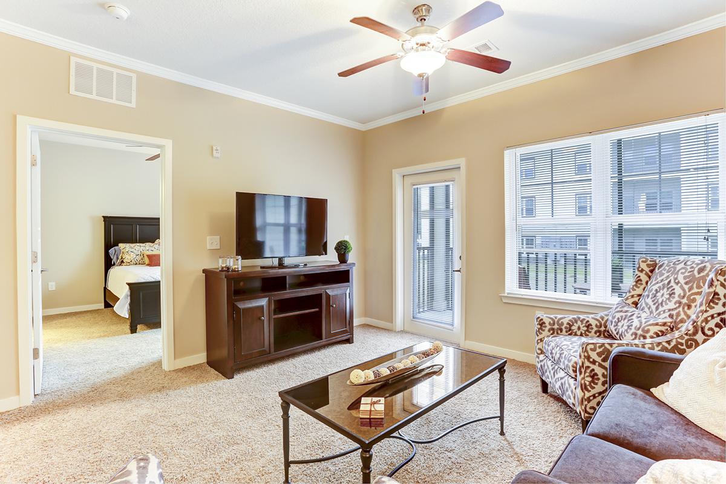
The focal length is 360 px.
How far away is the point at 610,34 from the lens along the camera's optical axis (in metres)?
2.65

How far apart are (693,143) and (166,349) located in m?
4.52

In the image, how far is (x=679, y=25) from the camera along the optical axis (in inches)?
100.0

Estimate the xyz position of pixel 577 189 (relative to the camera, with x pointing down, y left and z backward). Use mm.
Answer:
(-464, -1879, -3166)

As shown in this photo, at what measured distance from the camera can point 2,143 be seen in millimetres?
2490

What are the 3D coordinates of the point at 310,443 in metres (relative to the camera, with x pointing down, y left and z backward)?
(1.16, 0.30, -2.08)

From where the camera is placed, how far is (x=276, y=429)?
2.24m

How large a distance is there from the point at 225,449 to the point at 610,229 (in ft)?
10.6

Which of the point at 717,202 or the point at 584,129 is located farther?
the point at 584,129

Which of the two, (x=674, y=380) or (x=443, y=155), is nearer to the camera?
(x=674, y=380)

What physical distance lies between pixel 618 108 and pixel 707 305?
172 centimetres

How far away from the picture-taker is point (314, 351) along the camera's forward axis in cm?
378

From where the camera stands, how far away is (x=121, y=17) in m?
2.37

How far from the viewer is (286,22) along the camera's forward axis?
2492mm

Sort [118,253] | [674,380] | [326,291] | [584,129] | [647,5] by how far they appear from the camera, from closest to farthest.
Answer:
1. [674,380]
2. [647,5]
3. [584,129]
4. [326,291]
5. [118,253]

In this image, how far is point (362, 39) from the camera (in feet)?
8.81

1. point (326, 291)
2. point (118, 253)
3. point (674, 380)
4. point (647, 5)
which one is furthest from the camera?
point (118, 253)

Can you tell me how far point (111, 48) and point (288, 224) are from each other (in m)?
2.01

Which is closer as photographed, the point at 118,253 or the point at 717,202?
the point at 717,202

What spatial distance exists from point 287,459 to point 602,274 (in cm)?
280

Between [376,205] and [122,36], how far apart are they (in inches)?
121

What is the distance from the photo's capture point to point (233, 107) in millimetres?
3643

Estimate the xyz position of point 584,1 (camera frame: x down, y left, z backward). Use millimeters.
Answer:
(-1505, -1384, -2262)
